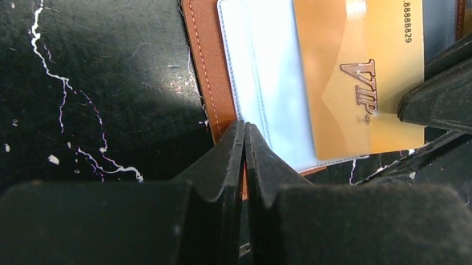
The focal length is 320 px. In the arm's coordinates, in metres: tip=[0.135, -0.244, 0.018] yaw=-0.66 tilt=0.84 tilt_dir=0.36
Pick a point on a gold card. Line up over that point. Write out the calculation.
Gold card: pixel (361, 33)
Going straight down, the gripper lands at: (236, 126)
Error right in the image ≈ 0.042 m
Error up in the image ≈ 0.047 m
Image right, in the arm's axes = (cos(yaw), sin(yaw)) = (cos(-0.66), sin(-0.66)) = (0.790, -0.613)
Image up, in the arm's axes = (-sin(yaw), cos(yaw)) = (0.613, 0.790)
Move = error right · image right + error up · image up = 0.042 · (0.790, -0.613) + 0.047 · (0.613, 0.790) = (0.062, 0.011) m
Goal = tip + move = (0.135, -0.244) + (0.062, 0.011) = (0.197, -0.233) m
Distance to move = √(0.062² + 0.011²) = 0.063 m
Lined up before moving (within 0.02 m)? 0.063 ≥ 0.02, so no
